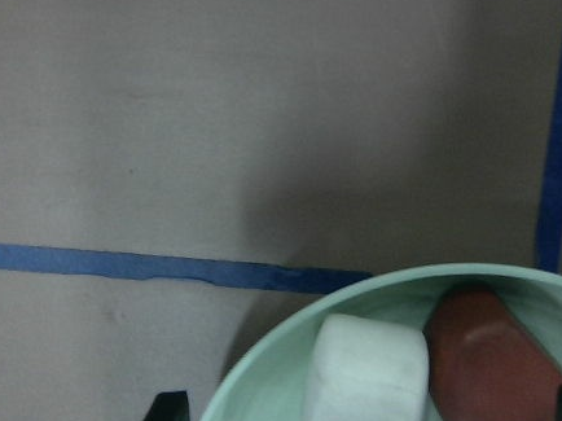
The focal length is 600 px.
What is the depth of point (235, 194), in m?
0.214
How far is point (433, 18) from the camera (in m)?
0.198
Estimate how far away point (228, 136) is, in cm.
20.9
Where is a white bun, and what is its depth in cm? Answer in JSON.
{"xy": [364, 402], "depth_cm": 18.1}
